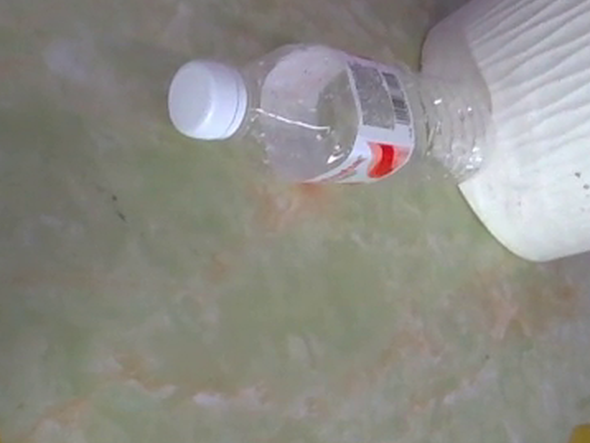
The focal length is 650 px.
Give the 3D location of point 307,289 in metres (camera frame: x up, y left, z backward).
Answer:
(-0.033, -0.006, -0.322)

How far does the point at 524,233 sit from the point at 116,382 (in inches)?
13.32

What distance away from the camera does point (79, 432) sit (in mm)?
215

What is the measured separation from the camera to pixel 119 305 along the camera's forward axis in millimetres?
242

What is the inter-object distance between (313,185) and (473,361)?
160 millimetres

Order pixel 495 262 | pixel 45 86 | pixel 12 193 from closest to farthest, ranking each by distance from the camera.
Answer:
pixel 12 193 < pixel 45 86 < pixel 495 262

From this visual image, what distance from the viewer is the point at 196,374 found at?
0.258 meters

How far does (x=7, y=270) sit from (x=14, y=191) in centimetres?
3.0

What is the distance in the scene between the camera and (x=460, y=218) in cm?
46.6

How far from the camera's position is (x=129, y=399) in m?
0.233

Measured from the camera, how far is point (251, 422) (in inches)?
10.60

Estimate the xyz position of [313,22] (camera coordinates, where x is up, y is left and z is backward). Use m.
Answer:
(0.127, -0.012, -0.413)

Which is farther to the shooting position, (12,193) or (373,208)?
(373,208)

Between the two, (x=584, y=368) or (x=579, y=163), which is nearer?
(x=579, y=163)

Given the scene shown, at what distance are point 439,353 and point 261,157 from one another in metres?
0.163

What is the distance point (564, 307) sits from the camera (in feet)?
1.796

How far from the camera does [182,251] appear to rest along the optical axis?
0.274 meters

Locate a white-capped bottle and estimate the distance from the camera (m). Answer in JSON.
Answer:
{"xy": [328, 116], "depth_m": 0.293}
